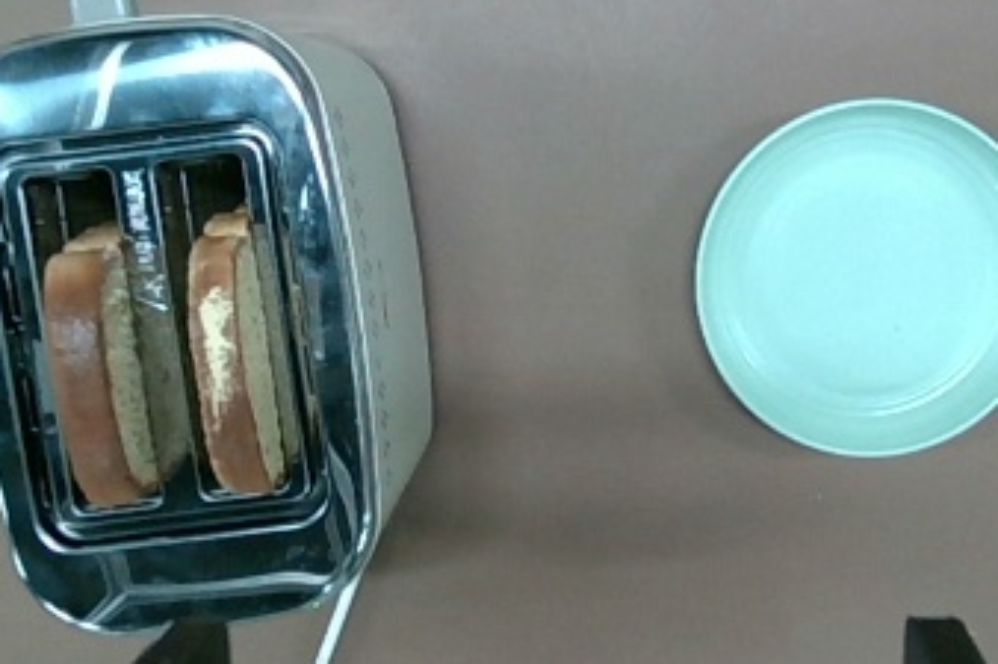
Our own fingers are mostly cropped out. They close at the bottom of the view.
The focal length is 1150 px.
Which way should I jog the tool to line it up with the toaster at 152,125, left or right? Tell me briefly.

Left for the toaster.

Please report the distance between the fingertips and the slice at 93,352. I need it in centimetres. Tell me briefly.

The fingertips are 31.3 centimeters from the slice at 93,352.

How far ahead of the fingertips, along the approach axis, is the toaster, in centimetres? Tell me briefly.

About 28.7 centimeters, forward only.

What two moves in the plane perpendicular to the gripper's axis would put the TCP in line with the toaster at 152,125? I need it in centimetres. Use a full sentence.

Move the gripper 18.2 centimeters to the left and 7.0 centimeters up.

